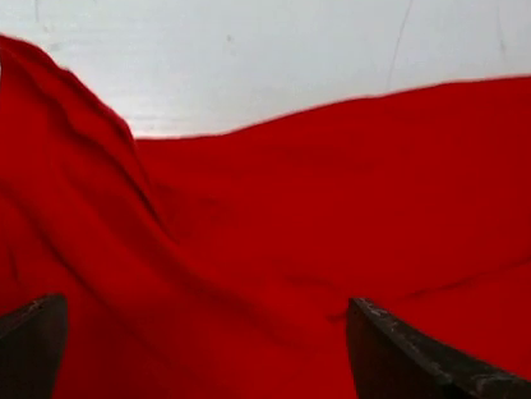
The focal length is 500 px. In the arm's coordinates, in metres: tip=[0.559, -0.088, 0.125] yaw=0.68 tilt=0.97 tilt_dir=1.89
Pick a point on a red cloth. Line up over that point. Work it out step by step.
Red cloth: pixel (207, 258)
Spot straight below the gripper: (115, 286)
Error right in the picture ~ 0.048 m
Error up in the picture ~ 0.012 m
Picture right, in the arm's axes = (cos(yaw), sin(yaw)) = (cos(0.68), sin(0.68)) = (0.778, 0.629)
Picture up, in the arm's axes = (-sin(yaw), cos(yaw)) = (-0.629, 0.778)
Move = error right * picture right + error up * picture up = 0.048 * (0.778, 0.629) + 0.012 * (-0.629, 0.778) = (0.030, 0.040) m
Target = tip + move = (0.559, -0.088) + (0.030, 0.040) = (0.589, -0.048) m
Length of the move = sqrt(0.030**2 + 0.040**2) = 0.050 m
Already lined up (within 0.02 m)? 0.050 >= 0.02, so no
